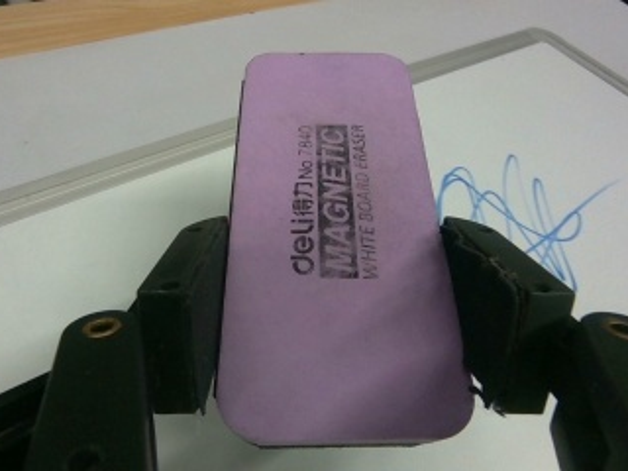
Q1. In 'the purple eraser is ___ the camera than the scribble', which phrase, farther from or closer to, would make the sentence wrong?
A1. farther from

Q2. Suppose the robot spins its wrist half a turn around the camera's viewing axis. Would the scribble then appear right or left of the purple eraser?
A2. left

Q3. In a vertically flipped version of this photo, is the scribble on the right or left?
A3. right

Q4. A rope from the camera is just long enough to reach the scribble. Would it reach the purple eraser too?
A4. yes

